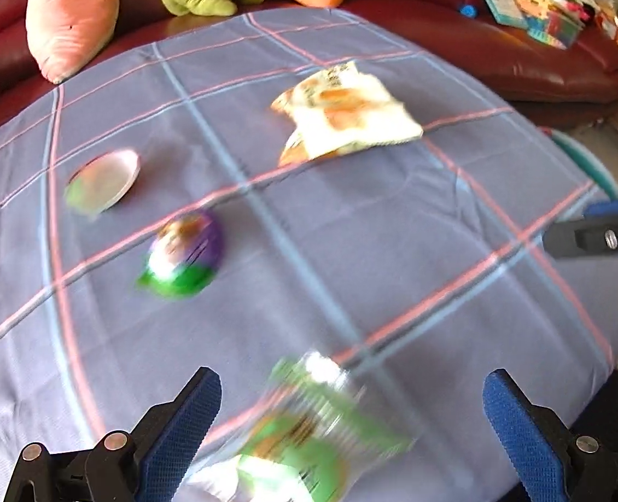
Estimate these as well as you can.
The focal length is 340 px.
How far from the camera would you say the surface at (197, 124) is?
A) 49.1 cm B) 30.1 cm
B
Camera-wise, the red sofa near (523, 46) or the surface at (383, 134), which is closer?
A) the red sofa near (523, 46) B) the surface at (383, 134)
B
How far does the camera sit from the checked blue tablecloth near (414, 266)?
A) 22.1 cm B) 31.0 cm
A
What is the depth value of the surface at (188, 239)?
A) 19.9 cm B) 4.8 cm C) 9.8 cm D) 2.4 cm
A
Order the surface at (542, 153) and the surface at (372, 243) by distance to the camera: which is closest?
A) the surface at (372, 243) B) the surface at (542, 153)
A
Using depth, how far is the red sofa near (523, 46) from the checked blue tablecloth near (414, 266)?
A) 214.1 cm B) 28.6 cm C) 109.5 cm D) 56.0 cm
C
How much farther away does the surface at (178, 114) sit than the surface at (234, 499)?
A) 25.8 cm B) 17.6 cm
B
